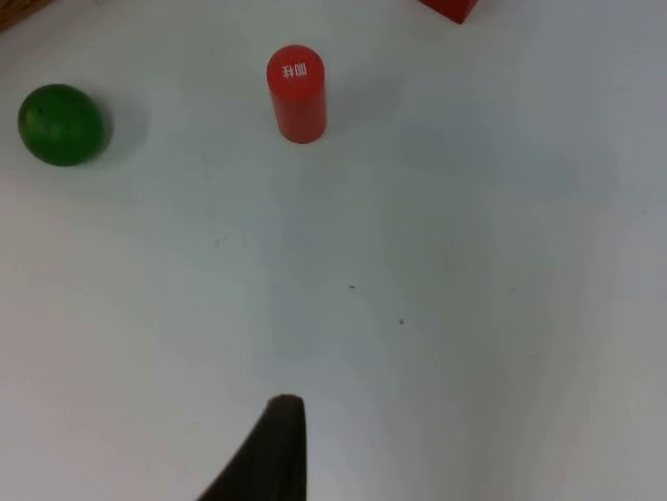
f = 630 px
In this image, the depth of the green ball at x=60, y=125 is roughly 33.9 centimetres.
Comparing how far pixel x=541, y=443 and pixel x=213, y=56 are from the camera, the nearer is pixel x=541, y=443.
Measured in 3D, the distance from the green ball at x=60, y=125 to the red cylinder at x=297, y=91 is 12.8 centimetres.
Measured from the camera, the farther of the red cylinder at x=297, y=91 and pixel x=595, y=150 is pixel x=595, y=150.
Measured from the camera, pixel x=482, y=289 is 35.5 centimetres away.
